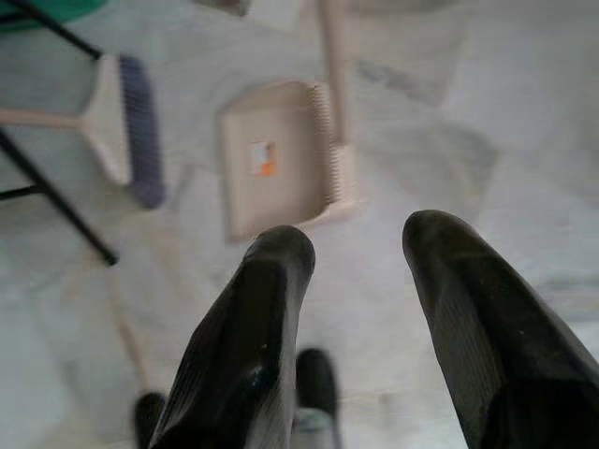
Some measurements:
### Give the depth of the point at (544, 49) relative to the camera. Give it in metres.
0.822m from the camera.

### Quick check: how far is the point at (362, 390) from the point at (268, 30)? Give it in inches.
About 29.0in, straight-line.

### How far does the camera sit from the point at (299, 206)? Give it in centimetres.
Roughly 66.5cm.

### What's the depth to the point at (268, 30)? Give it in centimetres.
Close to 80.6cm.

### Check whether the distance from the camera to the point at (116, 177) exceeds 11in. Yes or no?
Yes.

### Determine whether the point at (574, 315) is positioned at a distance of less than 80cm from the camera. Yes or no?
Yes.

